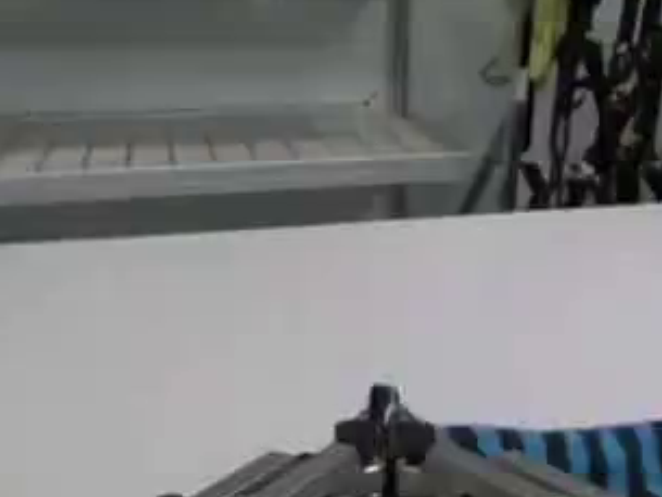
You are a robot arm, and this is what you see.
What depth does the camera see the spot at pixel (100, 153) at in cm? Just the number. 103
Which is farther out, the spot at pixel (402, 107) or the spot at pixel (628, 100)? spot at pixel (402, 107)
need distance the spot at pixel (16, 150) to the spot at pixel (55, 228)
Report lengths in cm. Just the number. 27
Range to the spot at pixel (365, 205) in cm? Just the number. 139
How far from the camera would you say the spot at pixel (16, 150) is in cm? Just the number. 103
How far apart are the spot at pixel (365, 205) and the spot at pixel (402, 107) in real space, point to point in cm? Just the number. 20
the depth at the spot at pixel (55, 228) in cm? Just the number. 127
